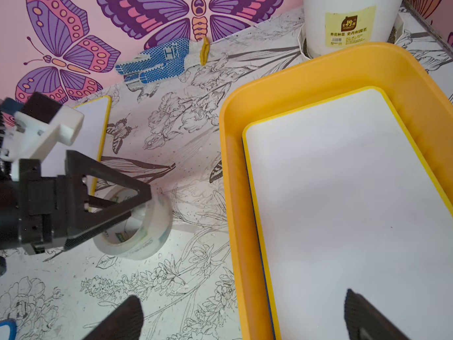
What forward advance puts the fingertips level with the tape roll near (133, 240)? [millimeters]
Around 163 mm
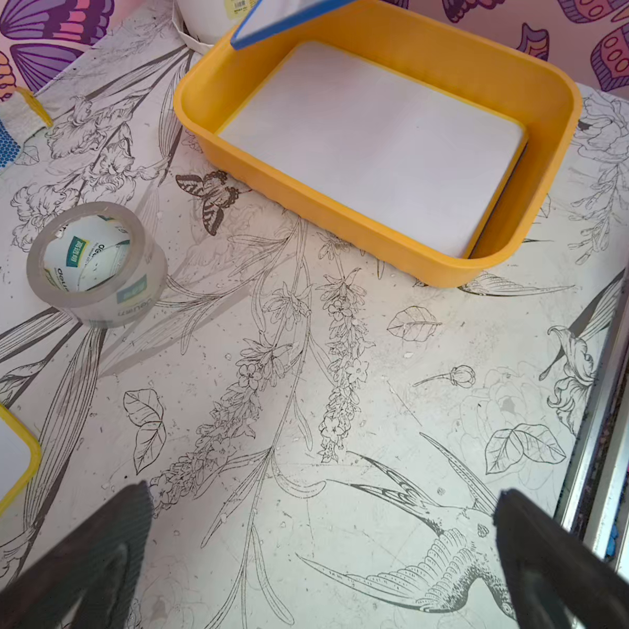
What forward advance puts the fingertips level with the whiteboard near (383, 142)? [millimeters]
Around 356 mm
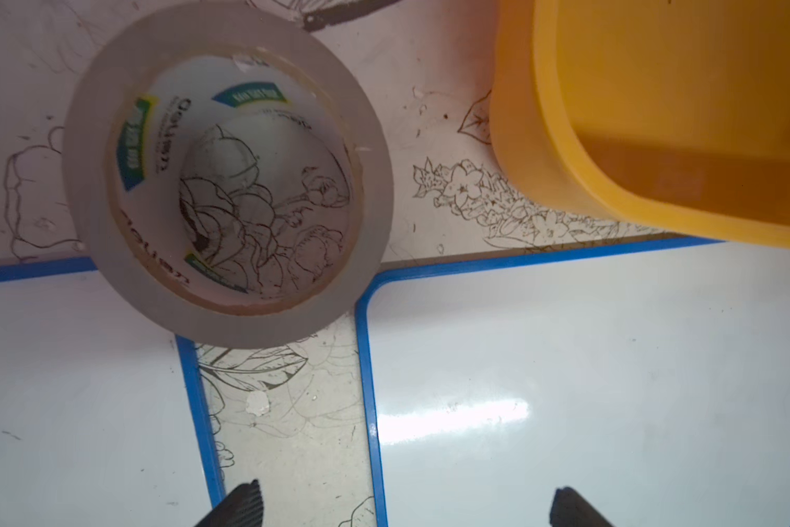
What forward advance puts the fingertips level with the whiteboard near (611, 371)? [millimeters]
Around 110 mm
